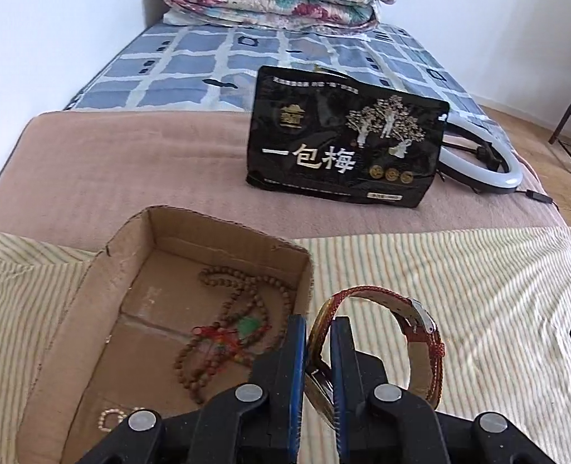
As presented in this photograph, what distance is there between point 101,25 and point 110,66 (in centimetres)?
11.0

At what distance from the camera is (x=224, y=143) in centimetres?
48.8

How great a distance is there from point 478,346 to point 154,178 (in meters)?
0.438

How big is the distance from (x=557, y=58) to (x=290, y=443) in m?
2.313

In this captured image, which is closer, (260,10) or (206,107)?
(206,107)

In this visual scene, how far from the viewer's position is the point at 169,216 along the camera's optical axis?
30.9cm

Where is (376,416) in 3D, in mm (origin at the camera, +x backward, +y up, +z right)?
(-71, -44, 21)

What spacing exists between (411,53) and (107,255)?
1.190 metres

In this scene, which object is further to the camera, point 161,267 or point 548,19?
point 548,19

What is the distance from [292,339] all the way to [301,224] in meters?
0.302

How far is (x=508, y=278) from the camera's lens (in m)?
0.378

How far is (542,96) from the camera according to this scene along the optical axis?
1.574 metres

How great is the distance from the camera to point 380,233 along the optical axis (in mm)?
410

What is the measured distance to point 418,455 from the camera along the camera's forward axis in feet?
0.180

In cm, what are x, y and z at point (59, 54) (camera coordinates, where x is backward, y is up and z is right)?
(-49.6, 34.2, -44.7)

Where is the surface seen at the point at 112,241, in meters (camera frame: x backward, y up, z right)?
(-0.270, -0.007, -0.150)

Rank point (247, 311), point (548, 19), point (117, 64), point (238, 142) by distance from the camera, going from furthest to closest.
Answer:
point (548, 19), point (117, 64), point (238, 142), point (247, 311)

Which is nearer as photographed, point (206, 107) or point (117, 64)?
point (206, 107)

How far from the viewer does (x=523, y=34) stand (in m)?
1.304

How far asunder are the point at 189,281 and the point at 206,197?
0.129 m

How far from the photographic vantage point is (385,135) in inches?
15.45

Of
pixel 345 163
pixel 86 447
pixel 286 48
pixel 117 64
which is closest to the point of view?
pixel 86 447

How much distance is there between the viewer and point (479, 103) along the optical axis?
65.84 inches
